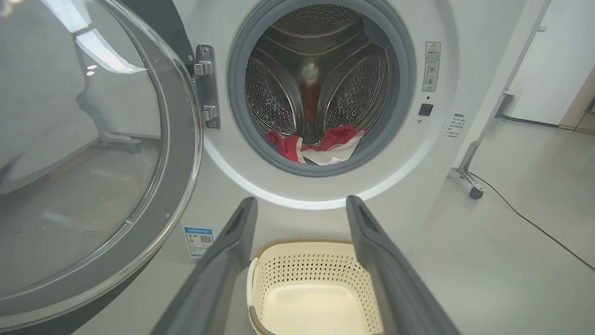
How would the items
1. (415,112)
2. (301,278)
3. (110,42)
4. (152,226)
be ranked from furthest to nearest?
(301,278) → (415,112) → (152,226) → (110,42)

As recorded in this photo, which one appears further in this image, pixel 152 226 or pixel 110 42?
pixel 152 226

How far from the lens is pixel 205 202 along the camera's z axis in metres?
0.48

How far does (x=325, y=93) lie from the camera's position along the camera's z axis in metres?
0.69

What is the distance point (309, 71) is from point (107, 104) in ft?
1.77

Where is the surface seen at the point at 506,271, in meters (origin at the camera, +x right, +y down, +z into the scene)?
(0.676, 0.297, 0.703)

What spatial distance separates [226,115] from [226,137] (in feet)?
0.14

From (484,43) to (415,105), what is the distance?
12.8 cm

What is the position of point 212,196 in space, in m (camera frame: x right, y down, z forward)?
(-0.174, 0.036, 0.468)

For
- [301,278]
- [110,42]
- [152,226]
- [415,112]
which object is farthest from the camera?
[301,278]

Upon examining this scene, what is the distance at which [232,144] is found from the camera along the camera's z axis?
0.43 m

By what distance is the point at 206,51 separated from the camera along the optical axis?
348 mm

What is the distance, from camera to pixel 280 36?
1.953ft

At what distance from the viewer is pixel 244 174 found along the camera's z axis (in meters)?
0.46

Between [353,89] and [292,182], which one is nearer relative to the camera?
[292,182]

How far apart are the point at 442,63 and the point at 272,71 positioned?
440 millimetres

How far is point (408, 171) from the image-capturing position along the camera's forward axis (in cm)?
44.8

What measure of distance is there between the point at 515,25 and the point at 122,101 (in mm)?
540

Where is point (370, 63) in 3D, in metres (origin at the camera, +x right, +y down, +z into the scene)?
(0.214, -0.336, 0.654)

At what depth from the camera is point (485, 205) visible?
97.9 cm

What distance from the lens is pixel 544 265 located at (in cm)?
72.2

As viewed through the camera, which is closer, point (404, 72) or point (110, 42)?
point (110, 42)

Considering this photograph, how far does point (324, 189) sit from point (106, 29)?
40.2 centimetres
